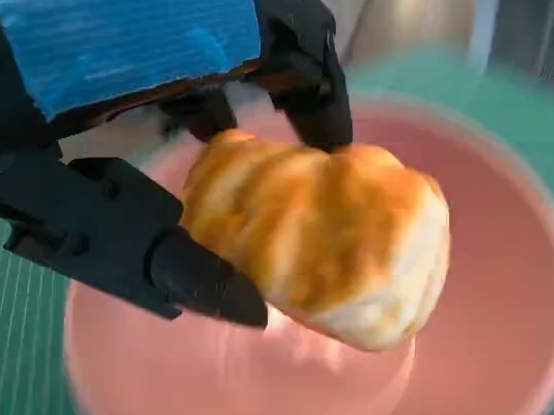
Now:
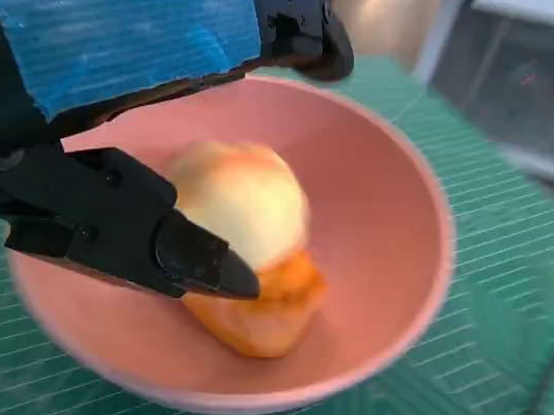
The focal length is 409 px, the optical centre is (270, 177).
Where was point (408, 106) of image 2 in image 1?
[471, 91]
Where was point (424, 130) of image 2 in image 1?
[497, 113]
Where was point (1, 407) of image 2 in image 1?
out of view
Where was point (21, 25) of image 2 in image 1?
on the gripper
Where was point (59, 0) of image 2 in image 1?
on the gripper
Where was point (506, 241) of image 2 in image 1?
out of view
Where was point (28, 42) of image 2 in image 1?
on the gripper
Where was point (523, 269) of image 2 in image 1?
out of view
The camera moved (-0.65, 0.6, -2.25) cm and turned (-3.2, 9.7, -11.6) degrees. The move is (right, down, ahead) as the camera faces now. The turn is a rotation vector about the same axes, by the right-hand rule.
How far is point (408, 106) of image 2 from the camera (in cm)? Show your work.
Match in image 1: (471, 91)
Lens distortion: small
Without the rotation = (471, 91) rotated by (3.2, -9.7, 11.6) degrees = (407, 107)
Shift in x = 407 - 408 = -1 px, too small to triangulate
Depth ≈ 45.6 cm
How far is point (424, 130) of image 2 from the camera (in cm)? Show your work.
Match in image 1: (497, 113)
Lens distortion: small
Without the rotation = (497, 113) rotated by (3.2, -9.7, 11.6) degrees = (425, 133)
Shift in y = 133 - 130 = 3 px, too small to triangulate
Depth ≈ 42.3 cm
